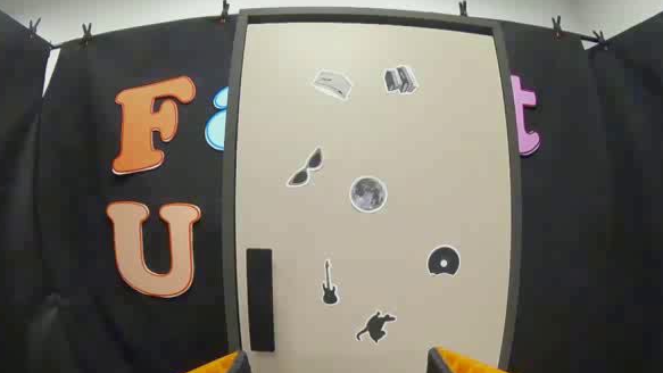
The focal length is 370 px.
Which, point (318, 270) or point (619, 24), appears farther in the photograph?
point (619, 24)

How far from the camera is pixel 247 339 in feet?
1.45

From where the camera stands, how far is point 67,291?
85.6 cm

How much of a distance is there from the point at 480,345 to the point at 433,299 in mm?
109

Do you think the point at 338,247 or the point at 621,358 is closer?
the point at 338,247

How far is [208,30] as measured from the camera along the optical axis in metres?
1.03

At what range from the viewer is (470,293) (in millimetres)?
449

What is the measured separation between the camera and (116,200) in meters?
0.93

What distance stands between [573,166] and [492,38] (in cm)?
80.1

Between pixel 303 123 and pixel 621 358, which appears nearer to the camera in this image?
pixel 303 123

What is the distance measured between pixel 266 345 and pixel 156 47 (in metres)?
1.05

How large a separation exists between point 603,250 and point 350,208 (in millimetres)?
1052

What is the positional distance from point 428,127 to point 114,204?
0.88 meters

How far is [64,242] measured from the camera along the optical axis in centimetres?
88.5

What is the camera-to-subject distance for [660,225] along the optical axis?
807 mm

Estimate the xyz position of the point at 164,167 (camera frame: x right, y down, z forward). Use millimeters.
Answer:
(-458, -62, 952)

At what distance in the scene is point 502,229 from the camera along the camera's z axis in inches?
17.99

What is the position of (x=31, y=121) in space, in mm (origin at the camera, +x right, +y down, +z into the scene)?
(-965, -254, 895)

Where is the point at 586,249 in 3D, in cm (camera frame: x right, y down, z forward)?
(82.7, 22.7, 99.4)

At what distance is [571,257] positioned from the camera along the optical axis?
0.99 meters

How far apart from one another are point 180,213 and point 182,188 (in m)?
0.08
